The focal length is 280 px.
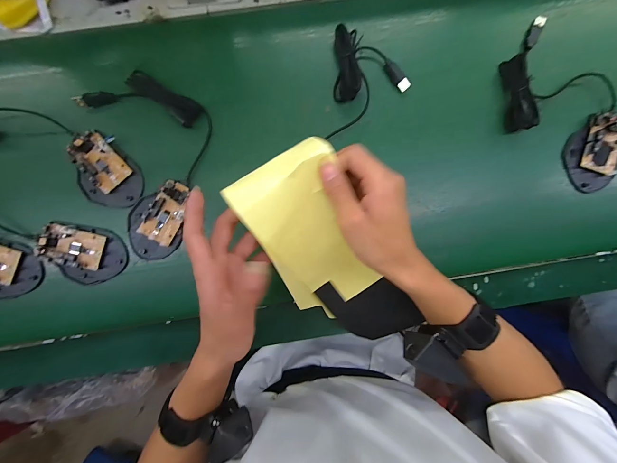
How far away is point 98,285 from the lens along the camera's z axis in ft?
1.208

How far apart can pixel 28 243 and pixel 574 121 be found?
0.743 m

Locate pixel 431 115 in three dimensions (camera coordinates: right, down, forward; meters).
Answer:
(0.173, -0.163, 0.392)

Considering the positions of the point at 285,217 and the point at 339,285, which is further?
the point at 339,285

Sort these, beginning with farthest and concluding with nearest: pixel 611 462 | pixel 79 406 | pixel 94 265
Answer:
pixel 79 406
pixel 94 265
pixel 611 462

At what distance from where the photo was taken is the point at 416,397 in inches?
13.38

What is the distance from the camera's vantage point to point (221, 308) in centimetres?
23.0

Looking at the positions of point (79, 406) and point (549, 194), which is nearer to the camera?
point (549, 194)

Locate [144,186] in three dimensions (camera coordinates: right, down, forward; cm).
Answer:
(-21.6, -6.0, 36.8)

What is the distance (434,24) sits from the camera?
0.384m

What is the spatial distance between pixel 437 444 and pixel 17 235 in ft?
1.734

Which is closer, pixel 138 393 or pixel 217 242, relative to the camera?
pixel 217 242

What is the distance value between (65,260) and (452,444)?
47.4 cm

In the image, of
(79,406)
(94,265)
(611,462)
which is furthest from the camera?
(79,406)

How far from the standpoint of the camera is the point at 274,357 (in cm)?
50.0

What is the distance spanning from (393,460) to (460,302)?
150 mm

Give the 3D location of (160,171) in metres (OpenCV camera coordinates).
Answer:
(-0.193, -0.078, 0.363)

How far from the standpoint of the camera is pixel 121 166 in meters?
0.359

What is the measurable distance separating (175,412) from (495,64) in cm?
58.2

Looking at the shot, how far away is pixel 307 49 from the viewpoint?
0.379 metres

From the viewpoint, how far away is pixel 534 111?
1.165 ft

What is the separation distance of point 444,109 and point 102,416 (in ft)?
5.695

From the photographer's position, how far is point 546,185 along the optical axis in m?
0.384
